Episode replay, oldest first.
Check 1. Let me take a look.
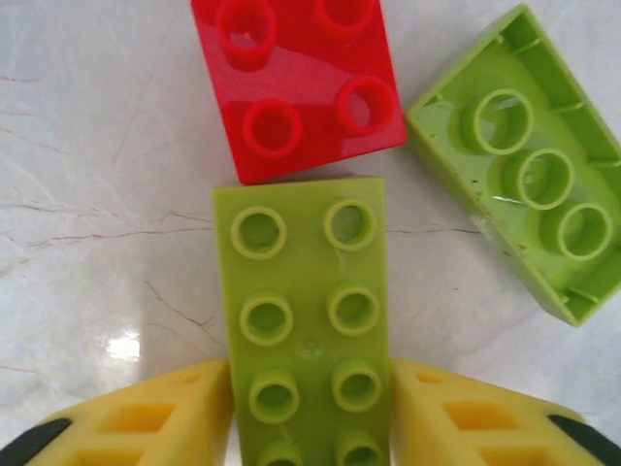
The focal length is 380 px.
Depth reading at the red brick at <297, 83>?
Around 0.065 m.
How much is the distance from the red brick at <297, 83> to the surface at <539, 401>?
My estimate is 0.070 m.
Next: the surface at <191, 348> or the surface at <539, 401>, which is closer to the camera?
It looks like the surface at <539, 401> is nearer.
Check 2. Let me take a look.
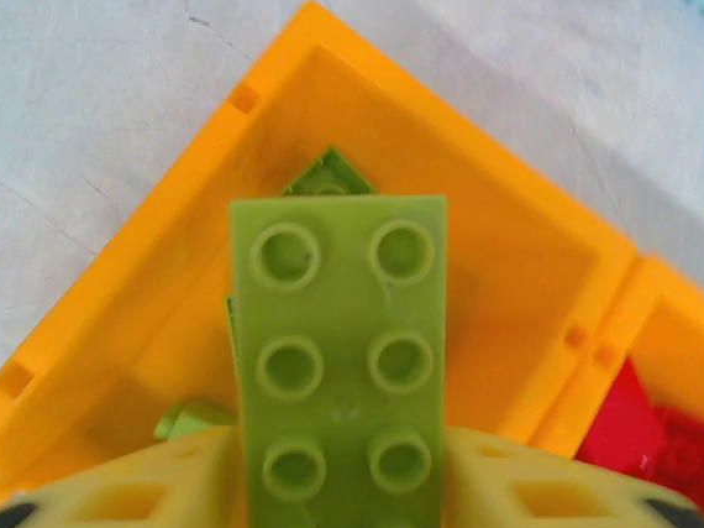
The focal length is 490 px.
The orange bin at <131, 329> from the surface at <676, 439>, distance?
That's roughly 0.209 m.
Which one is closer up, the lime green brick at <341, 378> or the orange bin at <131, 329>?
The lime green brick, it seems.
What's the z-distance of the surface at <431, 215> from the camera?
It's about 0.072 m away.
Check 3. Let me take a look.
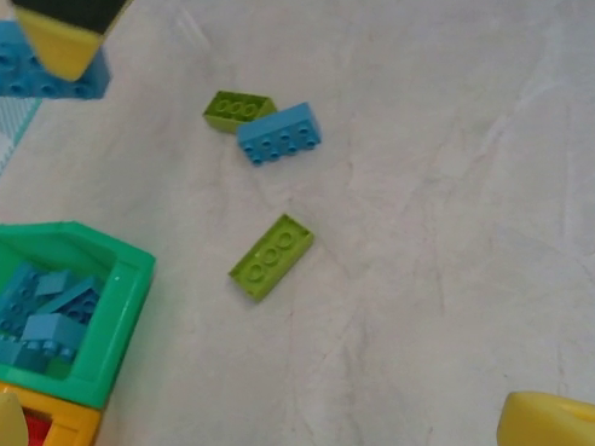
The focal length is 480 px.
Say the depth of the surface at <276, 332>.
Roughly 0.328 m.
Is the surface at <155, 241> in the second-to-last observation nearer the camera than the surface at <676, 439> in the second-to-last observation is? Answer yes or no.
yes
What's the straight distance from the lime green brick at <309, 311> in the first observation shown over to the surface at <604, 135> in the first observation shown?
Approximately 0.072 m.
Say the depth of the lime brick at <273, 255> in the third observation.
It's roughly 0.350 m from the lens.
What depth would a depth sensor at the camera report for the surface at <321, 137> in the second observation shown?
The depth is 0.177 m.
